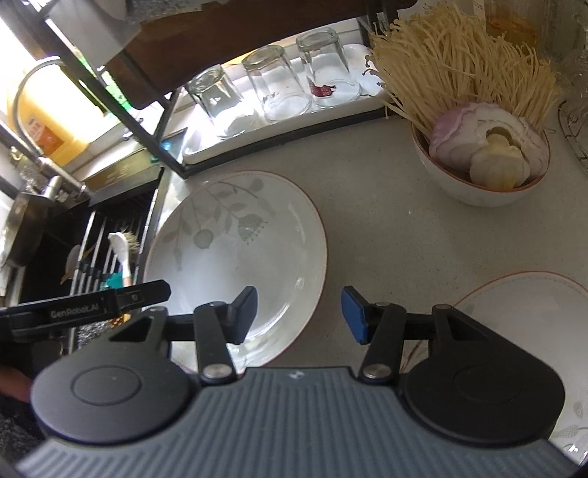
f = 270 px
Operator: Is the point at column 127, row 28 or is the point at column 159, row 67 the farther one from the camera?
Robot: point at column 159, row 67
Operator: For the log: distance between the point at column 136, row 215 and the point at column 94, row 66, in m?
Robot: 0.303
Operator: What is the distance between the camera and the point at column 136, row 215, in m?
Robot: 0.432
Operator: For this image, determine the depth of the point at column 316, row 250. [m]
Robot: 0.196
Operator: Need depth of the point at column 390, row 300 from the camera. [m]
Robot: 0.192
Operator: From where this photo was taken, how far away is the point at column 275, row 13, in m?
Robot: 0.225
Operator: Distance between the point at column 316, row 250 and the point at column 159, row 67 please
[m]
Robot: 0.293
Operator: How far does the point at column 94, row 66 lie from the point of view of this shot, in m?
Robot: 0.179
